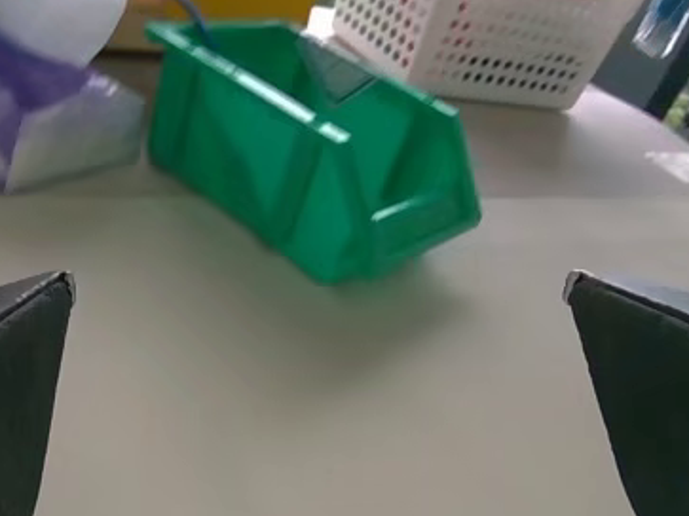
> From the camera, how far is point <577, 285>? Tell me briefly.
From where the picture was taken, point <577, 285> is about 0.109 metres away.
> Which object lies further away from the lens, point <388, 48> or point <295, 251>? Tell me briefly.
Between point <295, 251> and point <388, 48>, the one that lies farther from the camera is point <388, 48>.
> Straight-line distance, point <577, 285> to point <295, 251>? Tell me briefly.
Point <295, 251> lies at a distance from point <577, 285> of about 0.254 metres.
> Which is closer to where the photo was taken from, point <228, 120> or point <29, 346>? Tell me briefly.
Measured from the camera, the closer of point <228, 120> and point <29, 346> is point <29, 346>.
